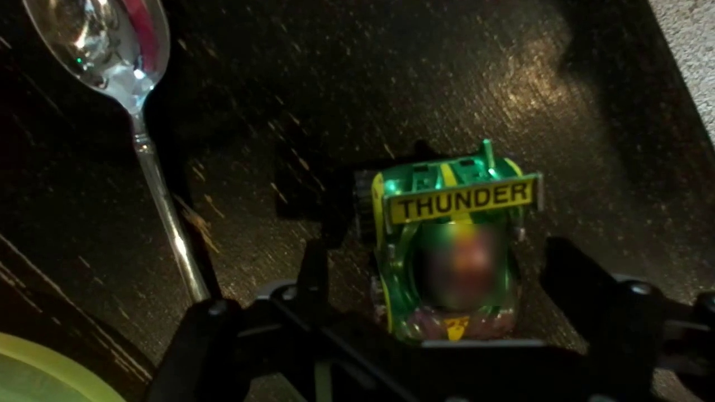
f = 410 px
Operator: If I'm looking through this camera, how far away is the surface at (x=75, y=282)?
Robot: Roughly 17.1 cm
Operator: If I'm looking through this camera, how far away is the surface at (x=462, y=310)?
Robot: Roughly 14.8 cm
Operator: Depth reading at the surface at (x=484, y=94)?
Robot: Roughly 16.8 cm
